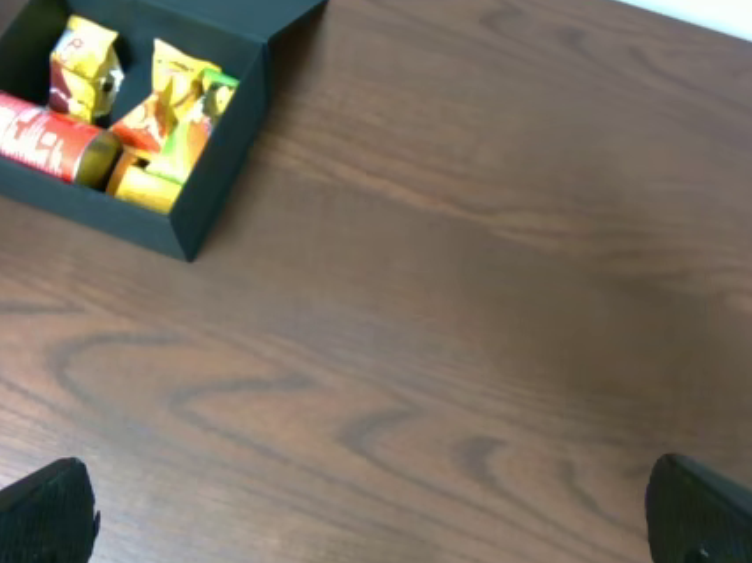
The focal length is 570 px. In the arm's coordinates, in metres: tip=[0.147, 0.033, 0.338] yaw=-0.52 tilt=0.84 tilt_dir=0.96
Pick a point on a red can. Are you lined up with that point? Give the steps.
Red can: at (36, 136)
Going straight down, the gripper lands at: (315, 529)
Gap right in the image ≈ -0.223 m
Gap up in the image ≈ 0.271 m
Image right, in the arm's axes = (cos(yaw), sin(yaw)) = (cos(-0.52), sin(-0.52)) = (0.868, -0.497)
Image up, in the arm's axes = (-sin(yaw), cos(yaw)) = (0.497, 0.868)
Move = gap right × image right + gap up × image up = -0.223 × (0.868, -0.497) + 0.271 × (0.497, 0.868) = (-0.059, 0.346) m
Target = tip + move = (0.147, 0.033) + (-0.059, 0.346) = (0.088, 0.379) m
Distance to move = √((-0.059)² + 0.346²) = 0.351 m
Lined up (within 0.02 m)? 0.351 ≥ 0.02, so no
